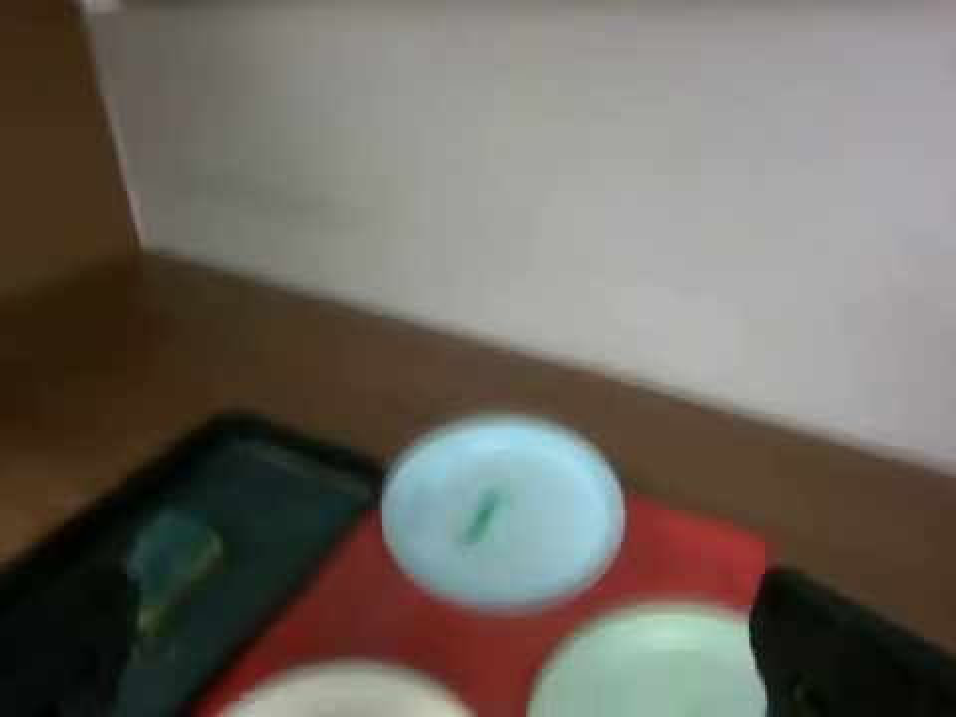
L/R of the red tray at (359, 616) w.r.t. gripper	left
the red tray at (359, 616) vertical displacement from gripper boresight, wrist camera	down: 28 centimeters
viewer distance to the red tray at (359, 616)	44 centimeters
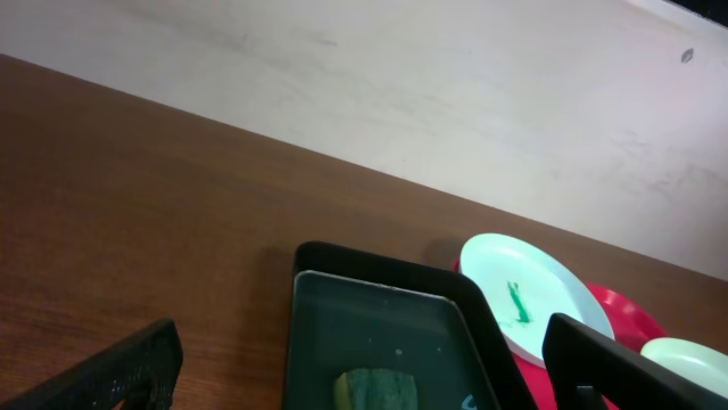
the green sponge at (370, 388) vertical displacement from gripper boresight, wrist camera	down: 16 centimeters
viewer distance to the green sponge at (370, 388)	26 centimeters
